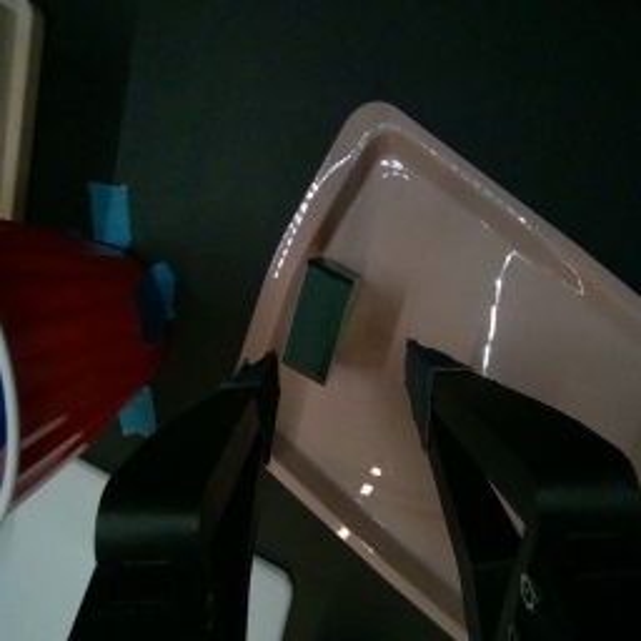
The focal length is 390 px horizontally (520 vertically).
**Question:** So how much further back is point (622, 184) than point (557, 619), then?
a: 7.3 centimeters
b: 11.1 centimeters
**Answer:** b

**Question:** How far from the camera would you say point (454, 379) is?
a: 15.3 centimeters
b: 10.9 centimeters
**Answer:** b

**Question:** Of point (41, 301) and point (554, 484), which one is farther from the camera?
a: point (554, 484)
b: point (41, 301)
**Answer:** b

